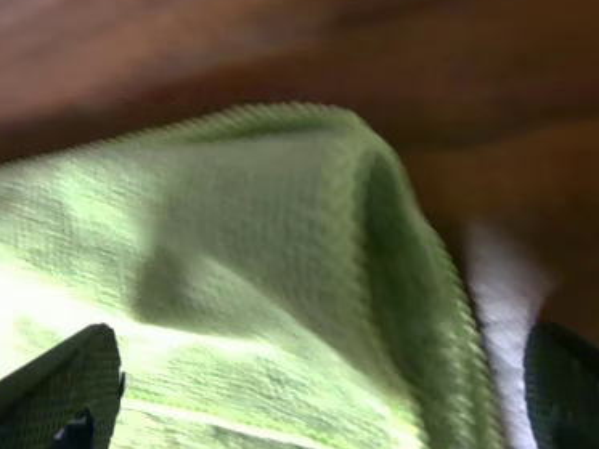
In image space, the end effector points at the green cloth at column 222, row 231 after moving up.
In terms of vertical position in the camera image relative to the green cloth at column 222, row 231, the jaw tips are further down.
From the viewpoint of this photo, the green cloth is 9 centimeters away.
